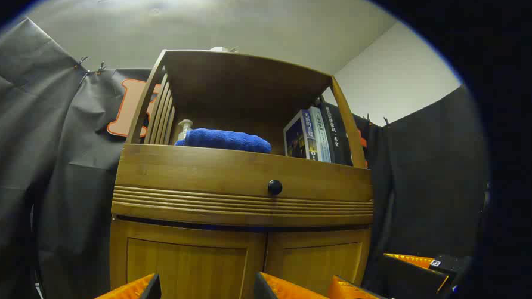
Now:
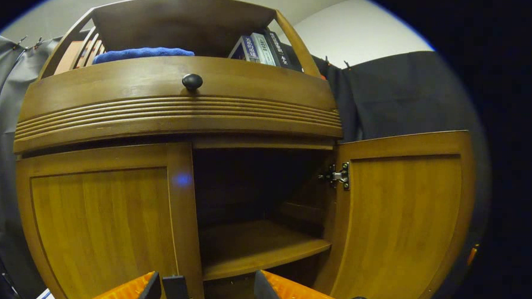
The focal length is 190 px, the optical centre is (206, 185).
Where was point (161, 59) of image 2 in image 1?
[247, 155]
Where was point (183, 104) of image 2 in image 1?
[264, 204]
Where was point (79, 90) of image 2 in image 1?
[179, 173]
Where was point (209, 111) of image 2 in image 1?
[282, 211]
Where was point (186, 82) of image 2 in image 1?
[270, 186]
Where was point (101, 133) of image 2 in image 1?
[201, 219]
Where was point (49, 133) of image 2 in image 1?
[152, 207]
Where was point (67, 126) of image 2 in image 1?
[169, 205]
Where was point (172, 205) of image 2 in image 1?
[244, 274]
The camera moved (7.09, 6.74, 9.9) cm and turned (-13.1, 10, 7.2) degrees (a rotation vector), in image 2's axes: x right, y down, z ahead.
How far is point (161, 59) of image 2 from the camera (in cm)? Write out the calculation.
Match in image 1: (247, 155)
Lens distortion: too large to triangulate
Depth by eye ≈ 20.4 cm
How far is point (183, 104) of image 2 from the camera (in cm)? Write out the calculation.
Match in image 1: (264, 204)
Lens distortion: too large to triangulate
Depth by eye ≈ 21.6 cm
